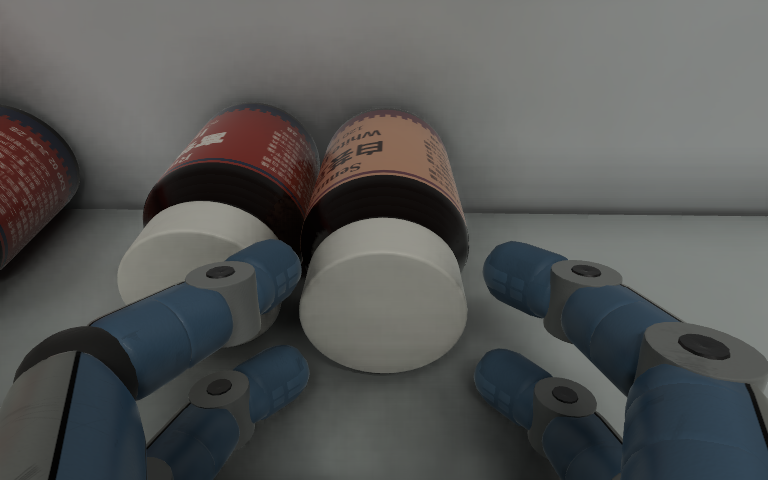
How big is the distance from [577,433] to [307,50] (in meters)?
0.197

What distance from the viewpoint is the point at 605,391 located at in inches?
5.96

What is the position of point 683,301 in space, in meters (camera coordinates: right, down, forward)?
(0.133, 0.027, 0.189)

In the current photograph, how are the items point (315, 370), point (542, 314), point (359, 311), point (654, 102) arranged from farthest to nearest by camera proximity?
point (654, 102) → point (315, 370) → point (359, 311) → point (542, 314)

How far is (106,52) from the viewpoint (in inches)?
8.48

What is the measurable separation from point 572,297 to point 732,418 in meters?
0.043

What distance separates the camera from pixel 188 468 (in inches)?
3.82

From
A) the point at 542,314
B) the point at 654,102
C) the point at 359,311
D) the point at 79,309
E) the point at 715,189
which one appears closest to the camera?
the point at 542,314

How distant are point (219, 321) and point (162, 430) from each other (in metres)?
0.036

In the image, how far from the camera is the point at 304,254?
162 mm

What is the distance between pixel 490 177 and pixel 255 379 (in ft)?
0.575

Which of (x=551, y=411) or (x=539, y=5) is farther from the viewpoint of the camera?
(x=539, y=5)

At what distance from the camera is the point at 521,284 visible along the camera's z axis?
4.40 inches

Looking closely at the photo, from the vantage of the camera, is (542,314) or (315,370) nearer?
(542,314)

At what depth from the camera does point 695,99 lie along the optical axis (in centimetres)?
21.7

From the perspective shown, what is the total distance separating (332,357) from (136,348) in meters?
0.076

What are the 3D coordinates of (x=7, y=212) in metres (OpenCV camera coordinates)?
(-0.171, -0.012, 0.193)

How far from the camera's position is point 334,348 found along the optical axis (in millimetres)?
144

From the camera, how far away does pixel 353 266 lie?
124 millimetres

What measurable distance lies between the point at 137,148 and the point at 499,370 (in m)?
0.231

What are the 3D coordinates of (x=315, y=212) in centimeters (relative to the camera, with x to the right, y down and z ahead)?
(-2.5, -1.0, 15.4)

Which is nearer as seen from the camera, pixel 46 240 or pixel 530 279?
pixel 530 279

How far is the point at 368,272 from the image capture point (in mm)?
125
